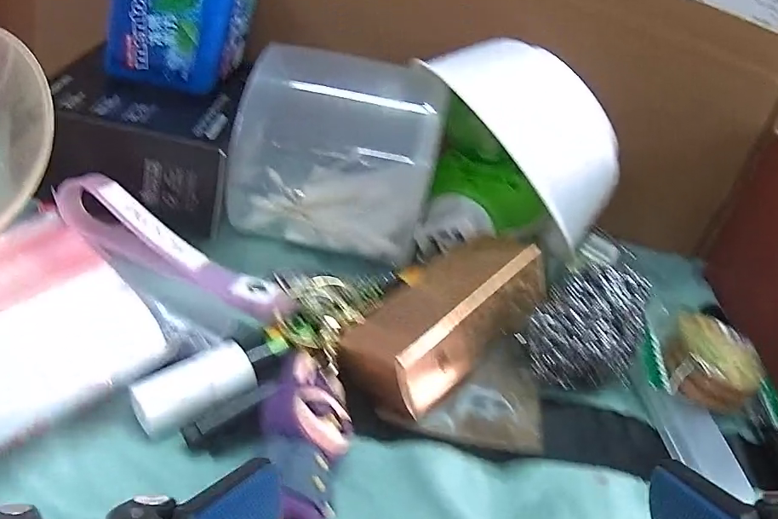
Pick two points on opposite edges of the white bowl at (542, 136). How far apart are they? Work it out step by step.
True size ≈ 9.2 cm
Edge pixels: (483, 42), (600, 213)
Apparent size = √((600 − 483)² + (213 − 42)²) = 207 px
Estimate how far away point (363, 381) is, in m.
0.217
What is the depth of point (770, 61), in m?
0.307
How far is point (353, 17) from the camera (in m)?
0.287
